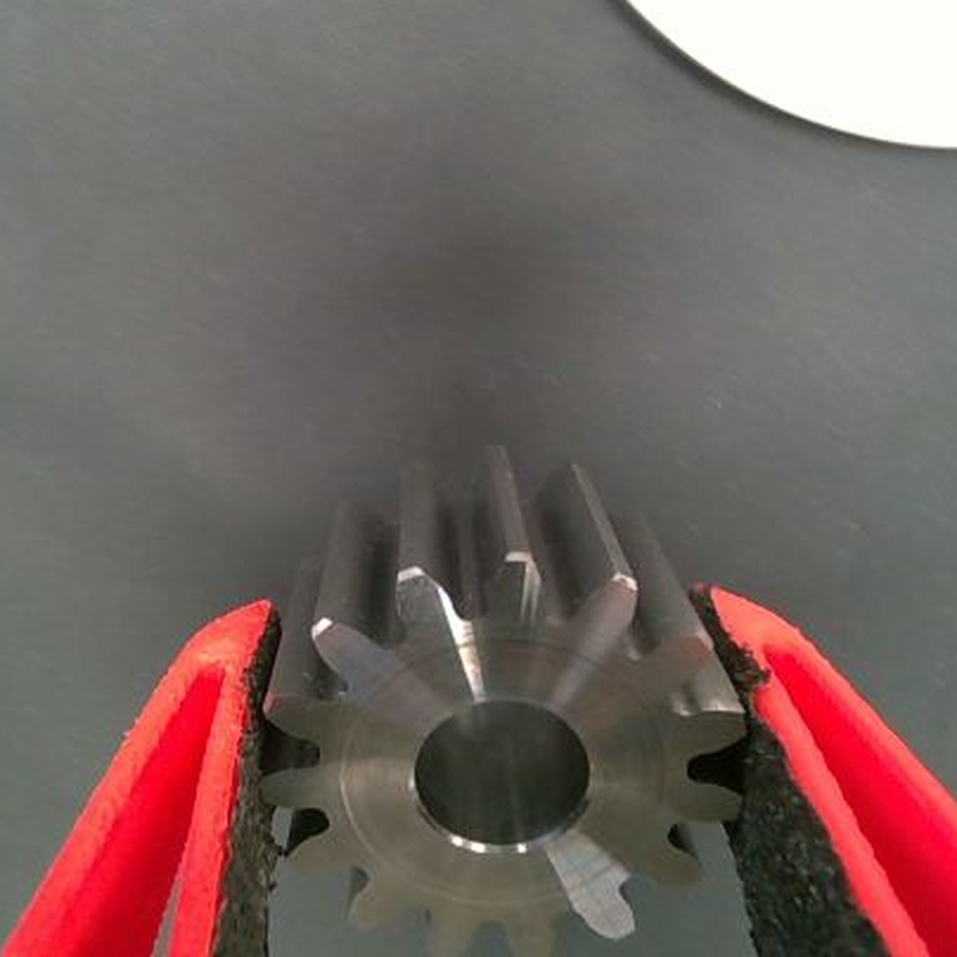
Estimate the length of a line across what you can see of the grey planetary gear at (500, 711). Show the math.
Actual span ≈ 3.9 cm
Opposite edges: (302, 811), (696, 614)
Span in the image = sqrt((696 - 302)^2 + (811 - 614)^2) = 441 px
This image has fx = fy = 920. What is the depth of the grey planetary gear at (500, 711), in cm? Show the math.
Distance from the camera = focal length * actual span / span in the image = 920 * 3.9 / 441 = 8.1 cm
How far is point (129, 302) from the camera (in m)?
0.147
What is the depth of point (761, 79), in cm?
12.1
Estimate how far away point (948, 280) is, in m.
0.134
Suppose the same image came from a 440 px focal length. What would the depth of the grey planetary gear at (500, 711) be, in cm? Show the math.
Distance from the camera = focal length * actual span / span in the image = 440 * 3.9 / 441 = 3.9 cm
